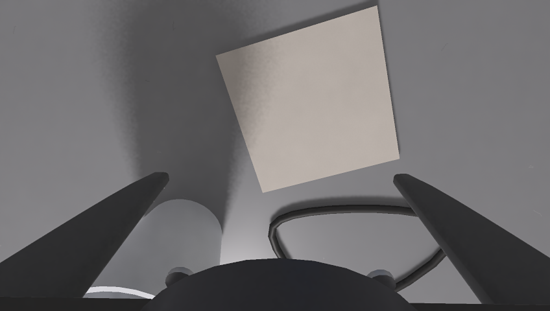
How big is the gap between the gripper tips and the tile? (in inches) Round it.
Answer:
3
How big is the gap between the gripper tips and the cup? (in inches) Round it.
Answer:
3
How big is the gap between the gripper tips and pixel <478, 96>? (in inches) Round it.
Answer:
6
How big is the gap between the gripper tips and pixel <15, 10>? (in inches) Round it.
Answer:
8
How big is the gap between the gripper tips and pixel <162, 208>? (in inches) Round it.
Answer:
5
